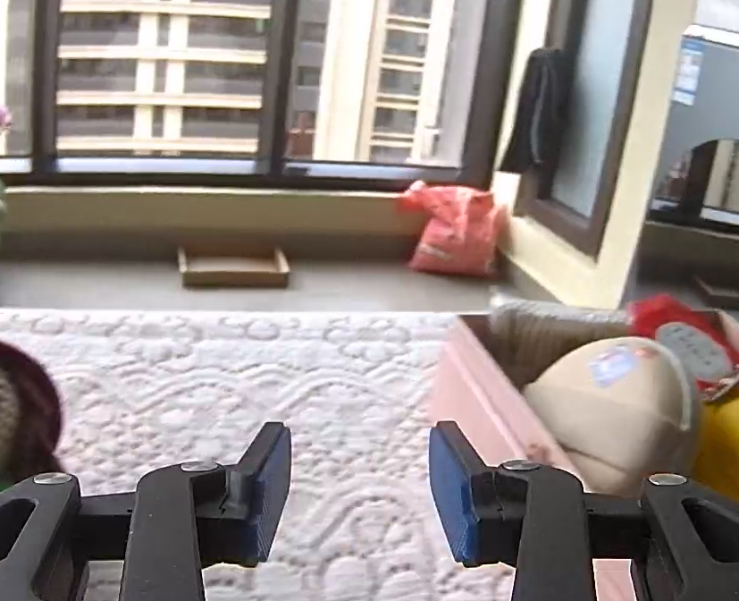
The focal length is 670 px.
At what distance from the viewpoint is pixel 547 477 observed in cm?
10.2

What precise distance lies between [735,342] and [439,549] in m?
0.236

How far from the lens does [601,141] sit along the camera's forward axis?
1620mm

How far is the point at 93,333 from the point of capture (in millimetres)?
399

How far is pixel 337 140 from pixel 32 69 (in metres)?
0.936

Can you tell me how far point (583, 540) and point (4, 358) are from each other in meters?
0.251

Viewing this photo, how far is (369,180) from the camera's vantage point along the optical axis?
2.019 m

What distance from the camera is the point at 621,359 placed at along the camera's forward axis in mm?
276

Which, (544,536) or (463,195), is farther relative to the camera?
(463,195)

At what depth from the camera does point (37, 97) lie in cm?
163.3

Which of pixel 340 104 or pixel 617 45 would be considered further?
pixel 340 104

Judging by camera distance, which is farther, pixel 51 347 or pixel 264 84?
pixel 264 84

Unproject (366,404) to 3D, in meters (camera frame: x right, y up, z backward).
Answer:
(-0.001, -0.059, -0.375)

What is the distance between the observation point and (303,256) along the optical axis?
1.983 m

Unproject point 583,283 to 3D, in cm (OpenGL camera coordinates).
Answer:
(55.3, 4.2, -167.8)

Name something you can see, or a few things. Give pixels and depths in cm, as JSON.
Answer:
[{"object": "beige round cushion", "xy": [615, 410], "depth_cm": 25.8}, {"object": "box", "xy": [472, 392], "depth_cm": 30.8}, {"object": "red packet", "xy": [677, 325], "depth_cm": 36.4}, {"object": "red bag", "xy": [454, 231], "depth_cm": 196.5}]

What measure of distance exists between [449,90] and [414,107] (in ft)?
0.429

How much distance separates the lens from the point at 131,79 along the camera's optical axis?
1730 millimetres
